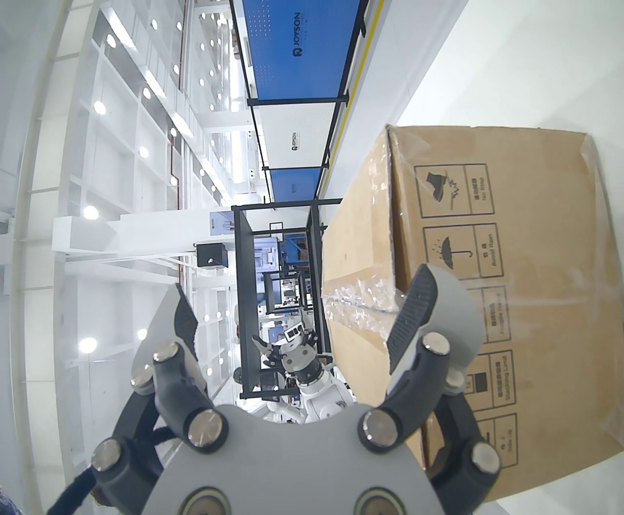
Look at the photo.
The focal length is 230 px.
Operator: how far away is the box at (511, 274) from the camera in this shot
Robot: Close to 14.0 cm.
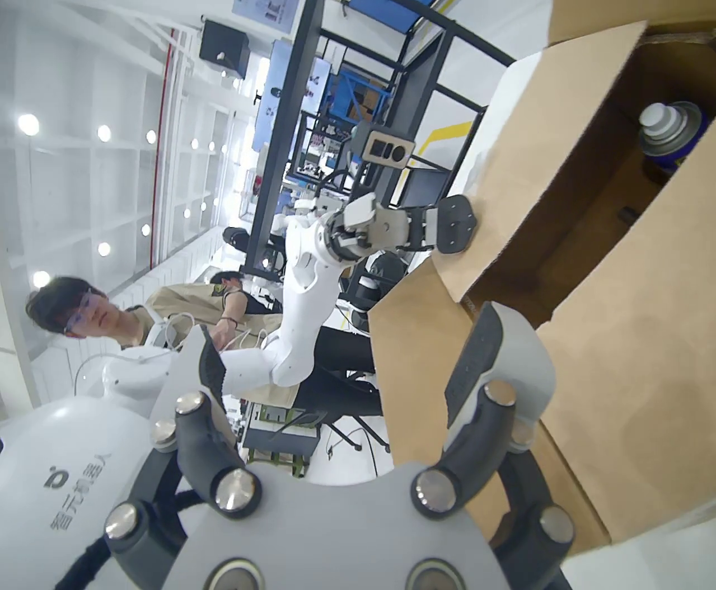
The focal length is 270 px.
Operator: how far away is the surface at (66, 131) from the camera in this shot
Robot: Close to 277.3 cm.
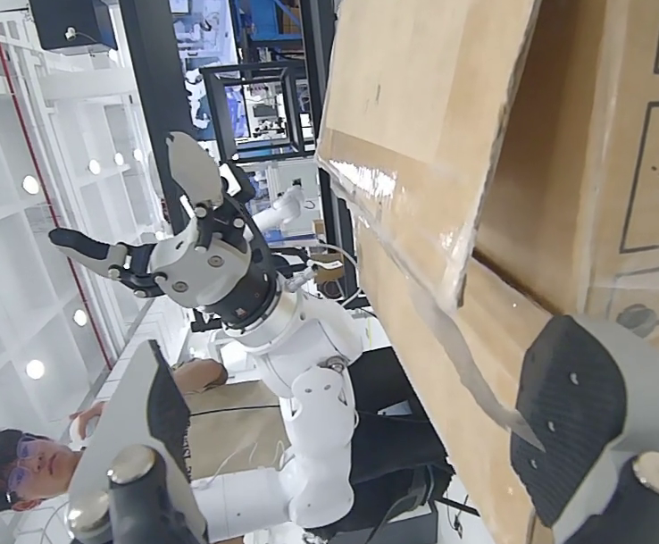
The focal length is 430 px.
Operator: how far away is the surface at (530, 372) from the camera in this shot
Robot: Close to 10.1 cm.
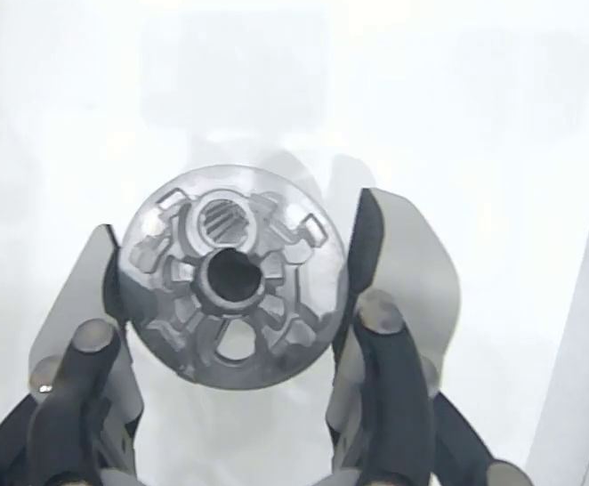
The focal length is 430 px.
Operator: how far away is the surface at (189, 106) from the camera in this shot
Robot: Close to 15.2 cm.
